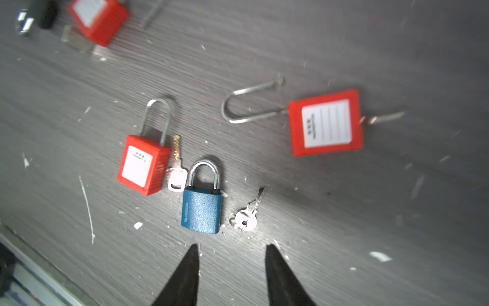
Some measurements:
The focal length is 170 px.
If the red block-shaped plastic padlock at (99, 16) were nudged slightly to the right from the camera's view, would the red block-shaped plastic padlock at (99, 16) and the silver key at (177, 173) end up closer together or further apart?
Closer together
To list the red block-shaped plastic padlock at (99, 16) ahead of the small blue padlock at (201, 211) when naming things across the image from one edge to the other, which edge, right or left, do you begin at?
Left
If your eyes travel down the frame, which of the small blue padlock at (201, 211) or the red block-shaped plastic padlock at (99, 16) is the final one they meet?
The small blue padlock
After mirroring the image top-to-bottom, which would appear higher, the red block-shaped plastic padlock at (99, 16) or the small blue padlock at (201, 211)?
The small blue padlock
